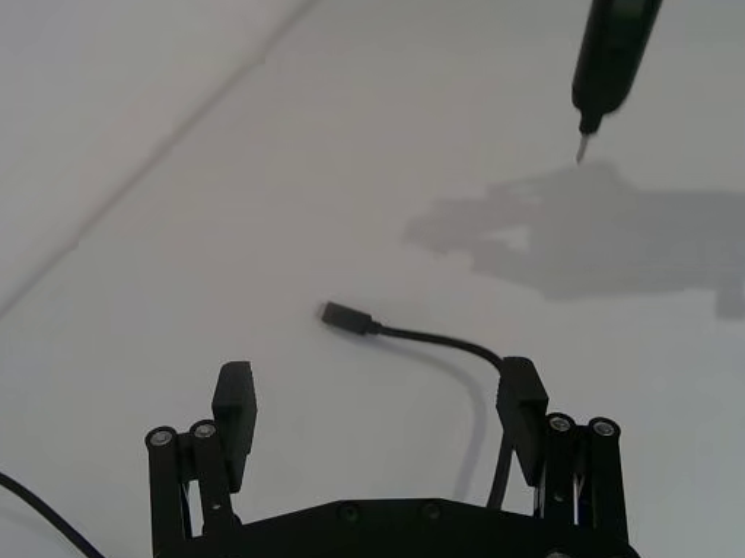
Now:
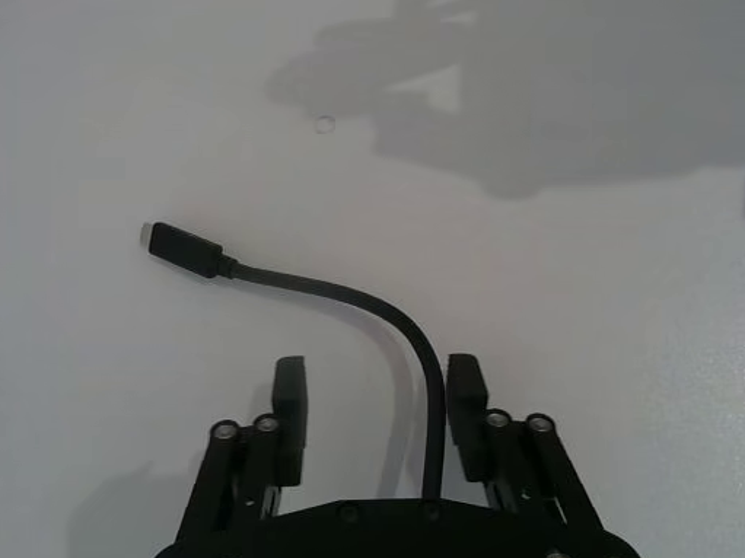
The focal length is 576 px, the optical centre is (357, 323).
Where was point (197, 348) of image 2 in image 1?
[343, 387]
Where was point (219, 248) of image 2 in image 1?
[369, 316]
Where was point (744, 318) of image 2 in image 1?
[723, 379]
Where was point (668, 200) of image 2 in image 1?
[667, 306]
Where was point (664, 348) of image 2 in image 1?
[668, 397]
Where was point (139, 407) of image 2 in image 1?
[297, 425]
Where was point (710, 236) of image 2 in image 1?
[697, 329]
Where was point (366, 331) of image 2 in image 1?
[462, 380]
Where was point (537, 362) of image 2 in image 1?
[580, 402]
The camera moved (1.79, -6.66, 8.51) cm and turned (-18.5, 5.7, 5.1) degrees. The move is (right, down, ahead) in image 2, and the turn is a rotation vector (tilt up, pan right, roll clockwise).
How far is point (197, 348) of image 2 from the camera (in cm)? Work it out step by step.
Match in image 1: (343, 387)
Lens distortion: small
Without the rotation = (343, 387) rotated by (18.5, -5.7, -5.1) degrees = (282, 202)
Parallax in y = 202 - 348 = -146 px
Pixels from centre = 202 - 323 = -121 px
Depth = (focal length · move down - pixels from centre · move ahead) / parallax = (576 · (-6.66) - (-121) · 8.51) / (-146) = (-3836.16 - (-1029.71)) / (-146) = -2806.45 / (-146) = 19.2 cm
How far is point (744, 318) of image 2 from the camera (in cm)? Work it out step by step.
Match in image 1: (723, 379)
Lens distortion: small
Without the rotation = (723, 379) rotated by (18.5, -5.7, -5.1) degrees = (651, 163)
Parallax in y = 163 - 318 = -155 px
Pixels from centre = 163 - 323 = -160 px
Depth = (focal length · move down - pixels from centre · move ahead) / parallax = (576 · (-6.66) - (-160) · 8.51) / (-155) = (-3836.16 - (-1361.6)) / (-155) = -2474.56 / (-155) = 16.0 cm
